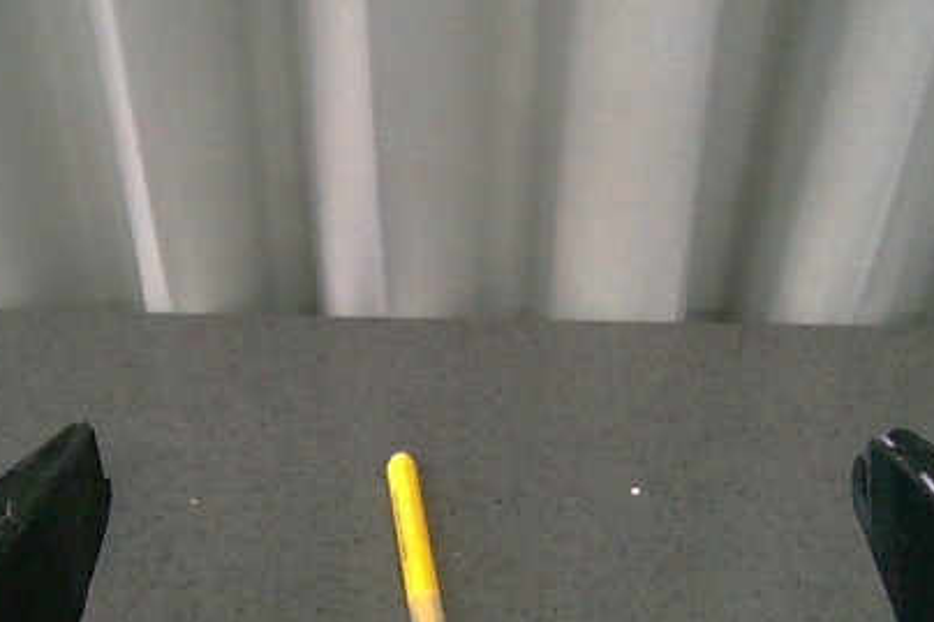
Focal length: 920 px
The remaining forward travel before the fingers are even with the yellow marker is 22.5 cm.
